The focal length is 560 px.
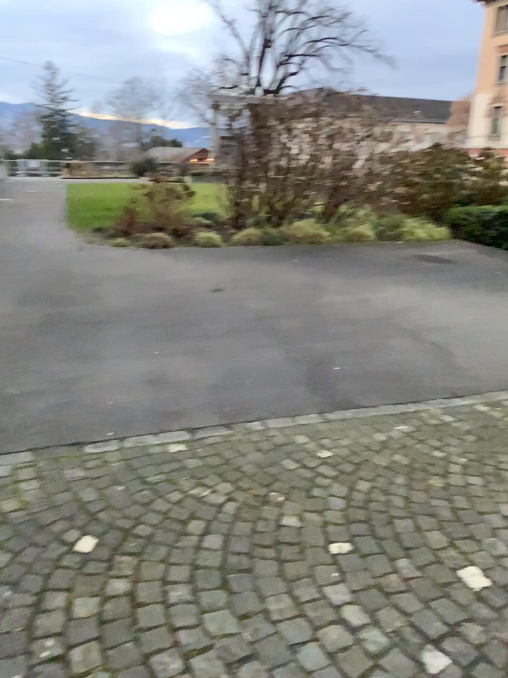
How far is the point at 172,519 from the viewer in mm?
2398

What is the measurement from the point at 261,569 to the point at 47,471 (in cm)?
121

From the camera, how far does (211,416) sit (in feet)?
11.0

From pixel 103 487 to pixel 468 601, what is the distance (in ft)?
5.25

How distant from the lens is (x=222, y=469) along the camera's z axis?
2789 millimetres

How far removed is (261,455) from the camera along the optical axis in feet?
9.61

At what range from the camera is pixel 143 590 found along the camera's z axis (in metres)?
2.01

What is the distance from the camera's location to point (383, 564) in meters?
2.18

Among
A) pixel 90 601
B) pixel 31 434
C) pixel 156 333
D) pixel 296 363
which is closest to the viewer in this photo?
pixel 90 601

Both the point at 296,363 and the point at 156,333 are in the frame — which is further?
the point at 156,333

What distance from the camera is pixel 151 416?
10.9 ft

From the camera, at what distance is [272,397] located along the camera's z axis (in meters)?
3.64

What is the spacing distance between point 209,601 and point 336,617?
44 cm

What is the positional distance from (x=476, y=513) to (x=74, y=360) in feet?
9.63

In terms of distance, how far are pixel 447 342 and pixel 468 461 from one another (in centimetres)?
207

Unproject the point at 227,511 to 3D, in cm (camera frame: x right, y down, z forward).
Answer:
(-11, 78, 246)

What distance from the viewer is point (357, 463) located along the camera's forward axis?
2.88m

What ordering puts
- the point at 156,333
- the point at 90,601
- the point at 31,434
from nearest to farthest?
the point at 90,601, the point at 31,434, the point at 156,333

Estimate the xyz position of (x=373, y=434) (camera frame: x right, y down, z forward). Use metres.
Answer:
(0.68, 0.58, 3.19)

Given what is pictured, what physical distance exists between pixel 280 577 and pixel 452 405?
6.43 feet

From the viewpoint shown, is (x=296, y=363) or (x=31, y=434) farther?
(x=296, y=363)

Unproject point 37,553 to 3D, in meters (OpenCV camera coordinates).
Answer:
(-0.83, 0.86, 2.17)
